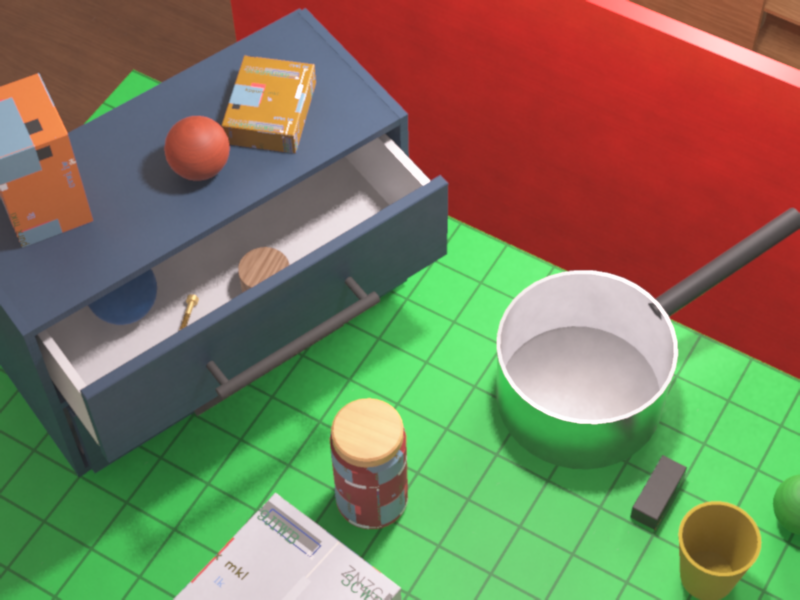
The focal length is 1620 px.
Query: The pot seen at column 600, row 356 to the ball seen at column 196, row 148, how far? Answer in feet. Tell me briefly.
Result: Roughly 1.6 ft.
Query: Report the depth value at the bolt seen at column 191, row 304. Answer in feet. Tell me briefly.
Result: About 4.9 ft from the camera.
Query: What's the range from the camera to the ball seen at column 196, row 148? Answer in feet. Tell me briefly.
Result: About 4.6 ft from the camera.
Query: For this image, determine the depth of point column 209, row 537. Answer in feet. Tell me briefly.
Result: 5.0 ft from the camera.
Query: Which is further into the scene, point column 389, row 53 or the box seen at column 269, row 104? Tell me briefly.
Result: Point column 389, row 53.
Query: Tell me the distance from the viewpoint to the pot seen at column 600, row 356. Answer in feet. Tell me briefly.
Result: It's roughly 5.3 ft from the lens.
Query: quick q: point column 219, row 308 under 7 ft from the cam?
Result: yes
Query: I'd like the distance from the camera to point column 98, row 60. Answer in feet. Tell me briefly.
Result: Roughly 9.0 ft.
